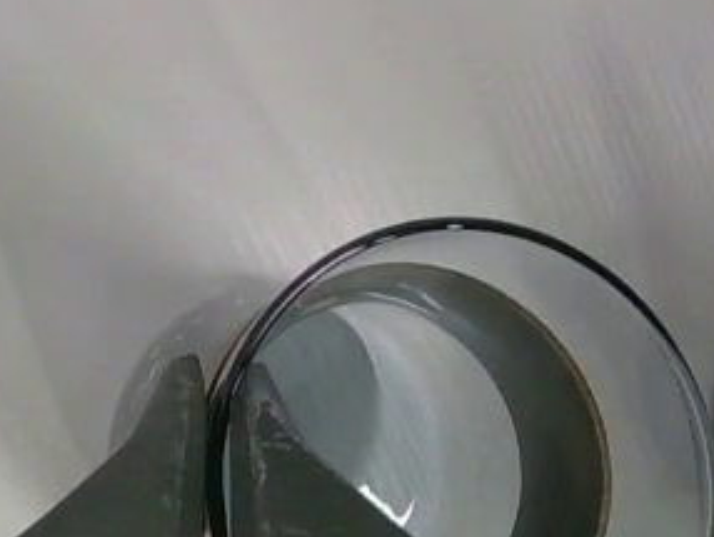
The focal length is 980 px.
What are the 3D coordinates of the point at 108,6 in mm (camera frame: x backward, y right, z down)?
(-246, -64, -68)

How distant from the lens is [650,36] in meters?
0.31

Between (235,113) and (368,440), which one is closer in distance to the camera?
(368,440)

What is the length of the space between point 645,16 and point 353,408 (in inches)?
6.52

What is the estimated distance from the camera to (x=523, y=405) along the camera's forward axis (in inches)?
7.90

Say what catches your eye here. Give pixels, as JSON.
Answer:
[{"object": "clear glass cup", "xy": [478, 410]}]

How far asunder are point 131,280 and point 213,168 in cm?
3.7

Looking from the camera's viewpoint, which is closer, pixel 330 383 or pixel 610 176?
pixel 330 383

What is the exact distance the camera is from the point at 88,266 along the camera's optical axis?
0.25m

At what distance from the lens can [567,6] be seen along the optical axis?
11.76 inches

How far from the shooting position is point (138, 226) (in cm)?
25.0

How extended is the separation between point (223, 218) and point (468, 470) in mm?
95

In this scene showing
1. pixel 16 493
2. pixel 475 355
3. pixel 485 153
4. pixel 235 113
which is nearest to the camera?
pixel 475 355

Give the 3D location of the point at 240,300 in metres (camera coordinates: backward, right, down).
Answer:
(-0.261, -0.032, 0.009)

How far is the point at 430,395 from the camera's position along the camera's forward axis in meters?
0.21

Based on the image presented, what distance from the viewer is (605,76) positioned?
30.4 centimetres

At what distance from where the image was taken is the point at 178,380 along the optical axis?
0.14m
